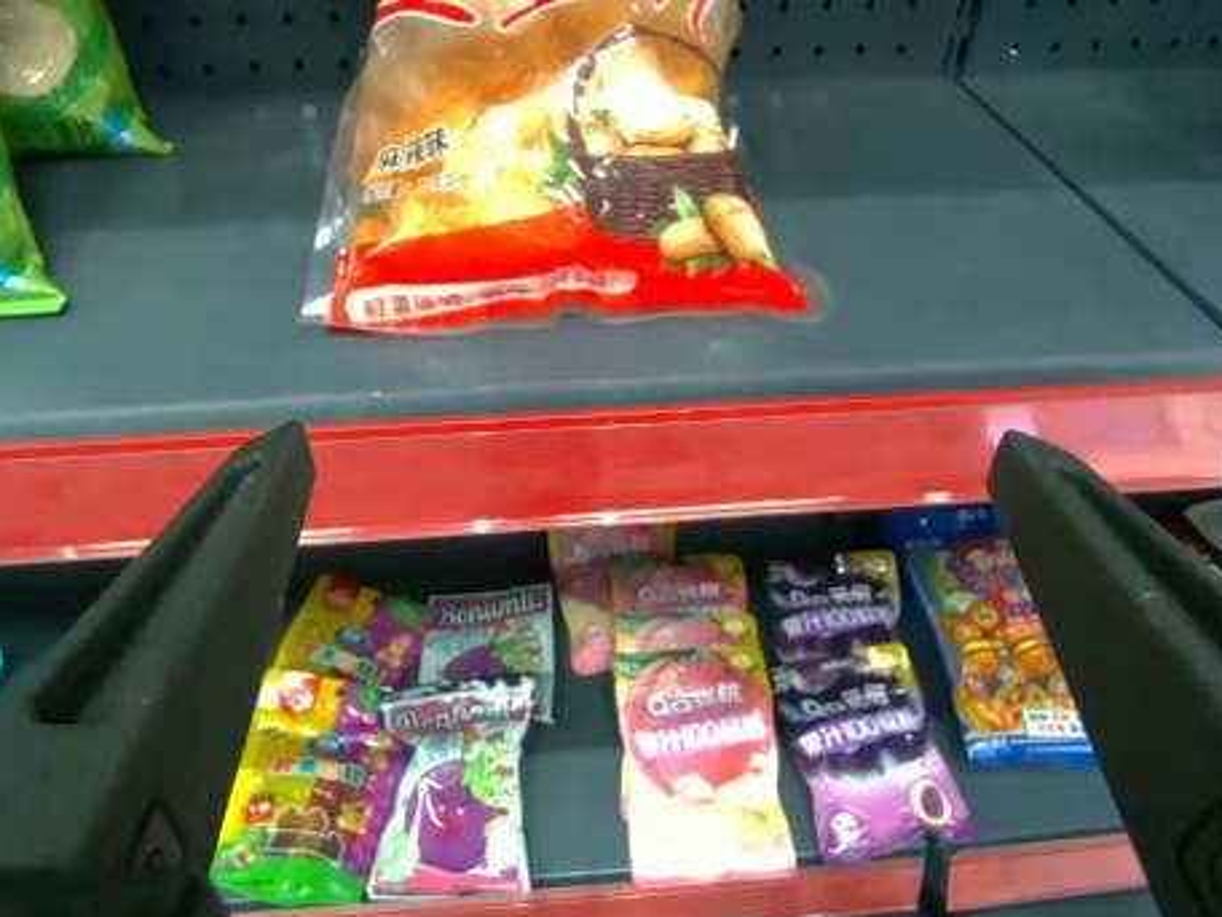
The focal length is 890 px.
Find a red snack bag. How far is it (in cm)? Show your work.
Pixel: (550, 164)
Opposite edges: (333, 166), (738, 166)
Apparent size = 738 - 333 = 405 px
Physical size ~ 15.1 cm
Distance = focal length * physical size / apparent size = 890 * 15.1 / 405 = 33.2 cm
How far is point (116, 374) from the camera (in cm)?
30.8
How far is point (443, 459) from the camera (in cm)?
29.5
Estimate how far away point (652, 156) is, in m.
0.313
